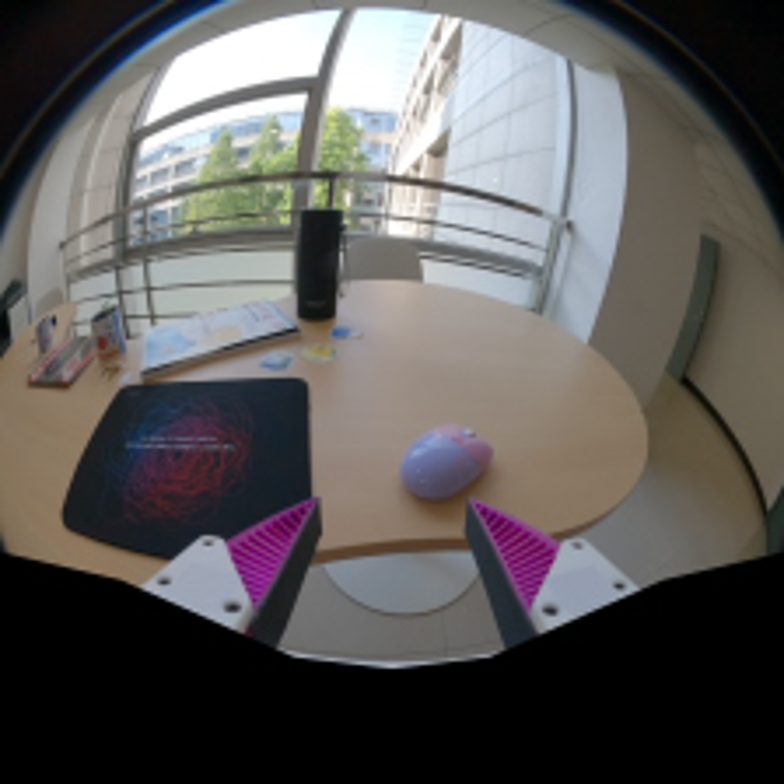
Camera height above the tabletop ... 22.0 centimeters.
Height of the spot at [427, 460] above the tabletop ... 3.1 centimeters.
